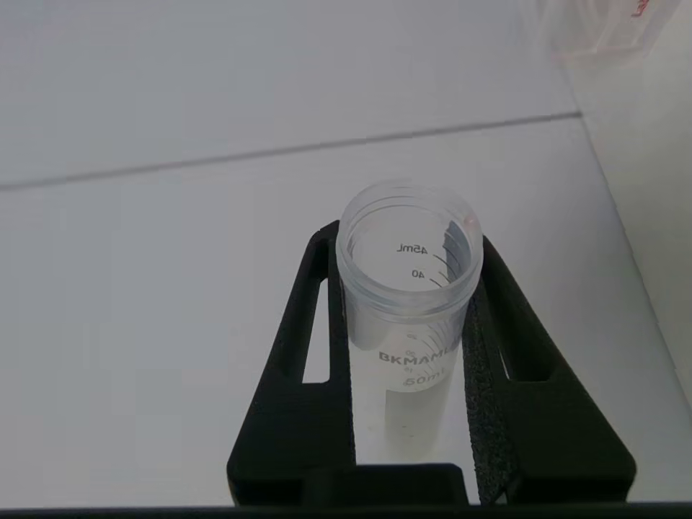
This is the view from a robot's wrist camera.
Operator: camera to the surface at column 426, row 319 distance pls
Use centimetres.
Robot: 10.1 centimetres.
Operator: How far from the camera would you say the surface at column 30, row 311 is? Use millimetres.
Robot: 356 millimetres.
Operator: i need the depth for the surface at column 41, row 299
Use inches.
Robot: 14.1 inches.
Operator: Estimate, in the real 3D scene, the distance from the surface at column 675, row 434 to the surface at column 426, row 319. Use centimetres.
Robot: 28.7 centimetres.
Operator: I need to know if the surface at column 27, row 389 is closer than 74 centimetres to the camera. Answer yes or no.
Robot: Yes.
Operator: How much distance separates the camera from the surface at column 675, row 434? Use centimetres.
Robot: 28.8 centimetres.
